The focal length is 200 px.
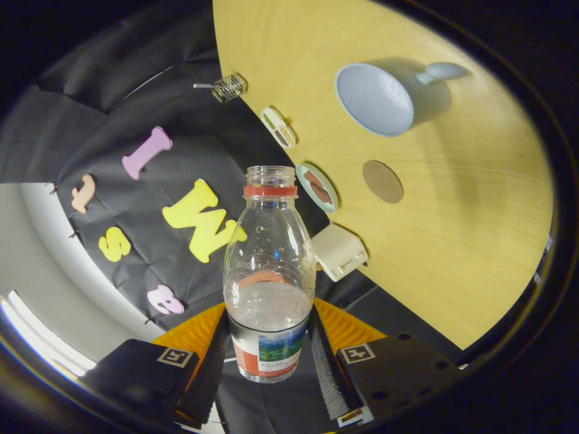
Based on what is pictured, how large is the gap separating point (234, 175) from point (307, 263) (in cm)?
76.8

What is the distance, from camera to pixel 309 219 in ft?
2.809

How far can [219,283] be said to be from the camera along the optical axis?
35.22 inches

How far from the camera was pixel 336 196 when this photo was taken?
620mm

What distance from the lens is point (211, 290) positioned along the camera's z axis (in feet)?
2.959

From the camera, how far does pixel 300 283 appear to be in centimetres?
10.3

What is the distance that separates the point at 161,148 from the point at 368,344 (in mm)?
1010

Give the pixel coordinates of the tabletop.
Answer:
[447, 241]

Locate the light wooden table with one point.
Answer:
[477, 241]

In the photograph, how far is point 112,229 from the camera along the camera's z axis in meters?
0.783

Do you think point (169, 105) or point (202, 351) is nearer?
point (202, 351)

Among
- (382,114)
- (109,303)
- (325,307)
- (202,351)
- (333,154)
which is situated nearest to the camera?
(202,351)

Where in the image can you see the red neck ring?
[270,192]

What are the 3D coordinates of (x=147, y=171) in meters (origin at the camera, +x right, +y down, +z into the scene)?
(-0.666, -0.262, 0.743)

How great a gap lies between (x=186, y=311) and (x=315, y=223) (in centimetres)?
94.3

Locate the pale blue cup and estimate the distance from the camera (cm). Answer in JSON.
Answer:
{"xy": [384, 96], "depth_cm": 12.3}

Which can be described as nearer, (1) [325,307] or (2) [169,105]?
(1) [325,307]

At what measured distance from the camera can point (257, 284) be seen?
0.097m

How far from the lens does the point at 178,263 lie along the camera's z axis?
860 millimetres

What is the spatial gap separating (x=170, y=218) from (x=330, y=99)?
0.852 meters

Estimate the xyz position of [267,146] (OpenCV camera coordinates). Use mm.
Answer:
(-87, -348, 793)
